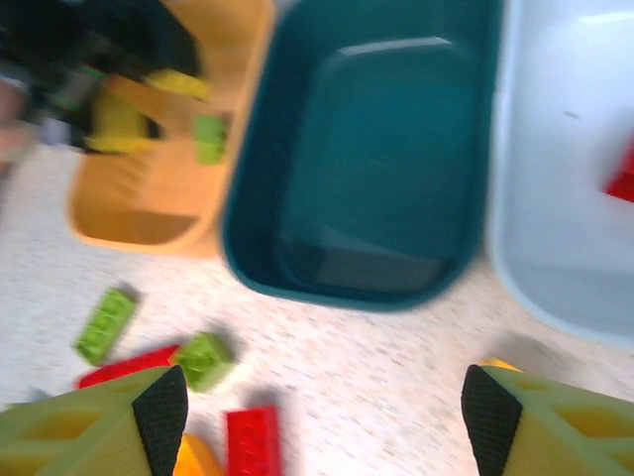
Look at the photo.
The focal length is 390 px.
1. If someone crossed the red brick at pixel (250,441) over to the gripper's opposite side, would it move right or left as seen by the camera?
right
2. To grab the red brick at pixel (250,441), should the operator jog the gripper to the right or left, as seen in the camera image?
left
